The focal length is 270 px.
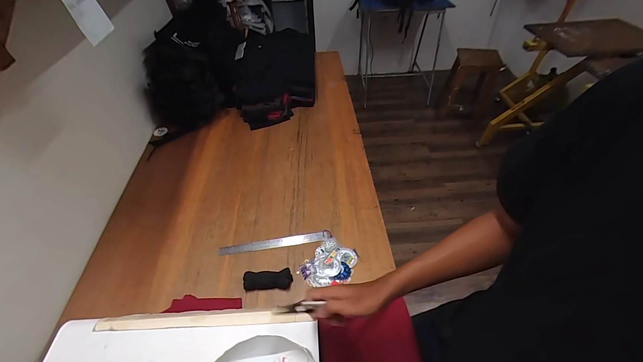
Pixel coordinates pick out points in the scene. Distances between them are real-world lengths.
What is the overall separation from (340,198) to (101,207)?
88.5 centimetres

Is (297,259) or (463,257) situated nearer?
(463,257)

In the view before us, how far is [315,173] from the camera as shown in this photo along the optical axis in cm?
99.8

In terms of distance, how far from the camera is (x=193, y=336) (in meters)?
0.522

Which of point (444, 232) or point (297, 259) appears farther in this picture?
point (444, 232)

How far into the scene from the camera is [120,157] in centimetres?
101.7

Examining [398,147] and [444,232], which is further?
[398,147]

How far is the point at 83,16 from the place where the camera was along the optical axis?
49.3 cm

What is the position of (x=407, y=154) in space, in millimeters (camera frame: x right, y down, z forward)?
(708, -214, 2246)

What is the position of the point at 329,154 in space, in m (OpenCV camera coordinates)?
(0.031, -0.108, 1.096)

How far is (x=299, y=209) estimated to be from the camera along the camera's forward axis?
0.914 metres

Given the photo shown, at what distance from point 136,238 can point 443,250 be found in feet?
2.837

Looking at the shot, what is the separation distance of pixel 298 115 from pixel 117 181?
754mm

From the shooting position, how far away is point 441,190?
2012 mm

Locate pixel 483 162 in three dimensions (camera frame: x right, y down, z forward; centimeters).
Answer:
(131.3, -14.9, 221.5)

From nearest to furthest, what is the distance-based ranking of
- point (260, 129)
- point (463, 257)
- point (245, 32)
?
point (463, 257) → point (260, 129) → point (245, 32)

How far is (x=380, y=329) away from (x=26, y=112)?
1113 mm

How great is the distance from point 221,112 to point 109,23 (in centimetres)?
69.3

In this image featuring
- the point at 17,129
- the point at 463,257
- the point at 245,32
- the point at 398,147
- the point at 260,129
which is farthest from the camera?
the point at 398,147

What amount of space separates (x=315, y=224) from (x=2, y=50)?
0.859 meters

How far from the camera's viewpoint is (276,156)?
1.076m

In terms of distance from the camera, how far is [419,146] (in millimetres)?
2342

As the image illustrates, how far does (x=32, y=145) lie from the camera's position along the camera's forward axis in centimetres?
81.1
